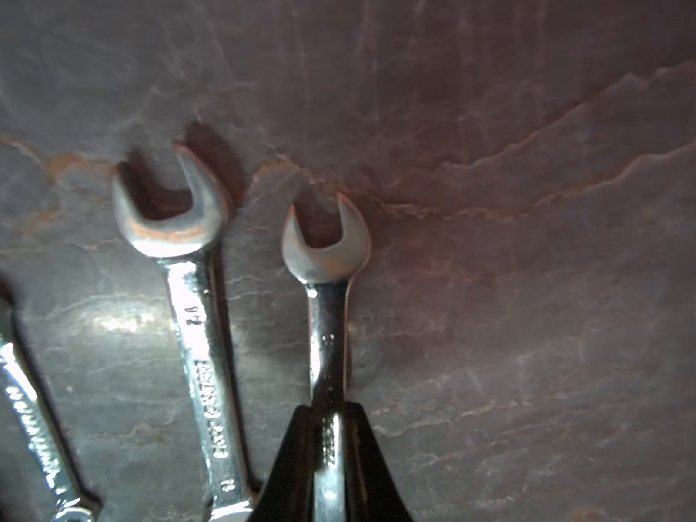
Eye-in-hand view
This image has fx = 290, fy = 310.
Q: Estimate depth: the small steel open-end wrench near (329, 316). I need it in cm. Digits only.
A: 8.8
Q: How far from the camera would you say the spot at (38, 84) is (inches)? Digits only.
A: 2.3
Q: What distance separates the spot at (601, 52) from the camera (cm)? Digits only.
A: 7.6
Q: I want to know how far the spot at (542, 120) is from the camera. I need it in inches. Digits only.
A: 3.1
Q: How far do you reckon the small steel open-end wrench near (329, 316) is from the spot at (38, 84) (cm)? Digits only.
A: 8.5
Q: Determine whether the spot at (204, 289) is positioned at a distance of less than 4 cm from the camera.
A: No.
